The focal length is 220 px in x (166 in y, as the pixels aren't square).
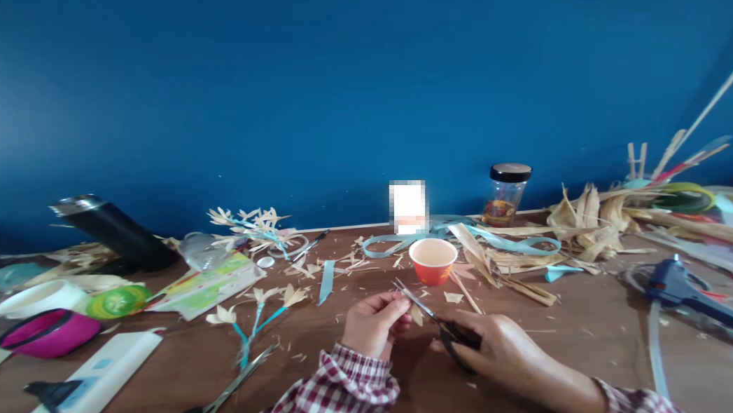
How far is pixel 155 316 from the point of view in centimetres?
40.1

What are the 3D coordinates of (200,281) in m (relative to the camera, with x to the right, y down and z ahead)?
(-0.316, 0.190, 0.451)

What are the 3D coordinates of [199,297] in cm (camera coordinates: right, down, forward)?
(-29.1, 21.2, 41.3)

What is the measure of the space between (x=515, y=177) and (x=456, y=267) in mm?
246

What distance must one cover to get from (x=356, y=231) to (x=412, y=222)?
146mm

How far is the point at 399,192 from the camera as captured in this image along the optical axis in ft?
1.57

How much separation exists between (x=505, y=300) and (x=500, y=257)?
10.5cm

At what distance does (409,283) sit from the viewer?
1.252 ft

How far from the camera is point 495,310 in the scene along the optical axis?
0.31 metres

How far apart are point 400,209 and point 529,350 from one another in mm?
342

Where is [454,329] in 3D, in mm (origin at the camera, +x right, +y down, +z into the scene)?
(108, 200, 260)

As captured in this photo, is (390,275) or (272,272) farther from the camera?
(272,272)

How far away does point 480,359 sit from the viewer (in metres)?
0.21

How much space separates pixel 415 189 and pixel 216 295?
45.5 centimetres

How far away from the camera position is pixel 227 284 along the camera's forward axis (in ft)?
1.40

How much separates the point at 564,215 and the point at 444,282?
0.36m

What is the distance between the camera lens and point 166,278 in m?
0.51

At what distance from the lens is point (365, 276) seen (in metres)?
0.41

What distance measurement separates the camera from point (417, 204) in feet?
1.56
